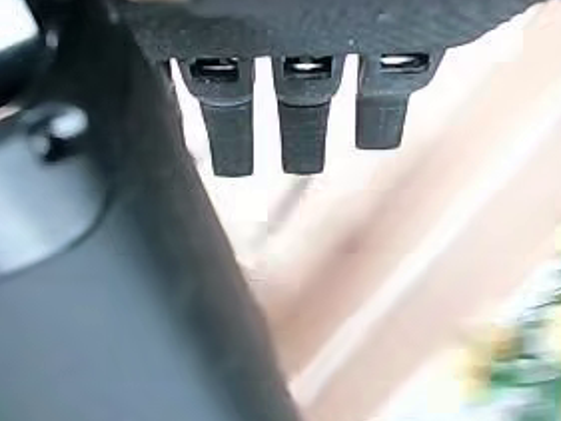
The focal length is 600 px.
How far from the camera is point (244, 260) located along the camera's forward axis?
370 millimetres

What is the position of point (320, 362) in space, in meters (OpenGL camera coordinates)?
(0.023, -0.092, -0.360)

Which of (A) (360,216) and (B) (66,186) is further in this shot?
(A) (360,216)

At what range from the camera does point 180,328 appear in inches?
2.37

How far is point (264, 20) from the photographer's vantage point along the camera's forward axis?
7.8 centimetres

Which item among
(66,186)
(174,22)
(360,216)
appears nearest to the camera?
(66,186)

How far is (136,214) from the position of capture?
5.5 centimetres

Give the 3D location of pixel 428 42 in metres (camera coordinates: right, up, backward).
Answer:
(0.021, 0.024, -0.089)

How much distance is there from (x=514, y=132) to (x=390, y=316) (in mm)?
116

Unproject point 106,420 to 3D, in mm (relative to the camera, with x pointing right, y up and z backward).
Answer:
(-18, -22, -60)

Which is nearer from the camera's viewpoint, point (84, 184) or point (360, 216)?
point (84, 184)

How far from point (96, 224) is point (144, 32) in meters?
0.04

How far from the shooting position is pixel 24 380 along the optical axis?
56mm

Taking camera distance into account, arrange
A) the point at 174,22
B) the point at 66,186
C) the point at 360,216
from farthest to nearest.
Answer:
1. the point at 360,216
2. the point at 174,22
3. the point at 66,186

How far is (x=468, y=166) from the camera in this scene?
1.076ft

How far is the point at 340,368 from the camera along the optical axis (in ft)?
1.15

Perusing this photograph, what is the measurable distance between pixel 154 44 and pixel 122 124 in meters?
0.03

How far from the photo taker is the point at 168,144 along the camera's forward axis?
0.201ft

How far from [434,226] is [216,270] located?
0.28 m

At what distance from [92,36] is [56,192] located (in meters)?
0.01

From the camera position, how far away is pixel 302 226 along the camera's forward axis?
1.189 feet

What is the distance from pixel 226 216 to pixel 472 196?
0.14 metres
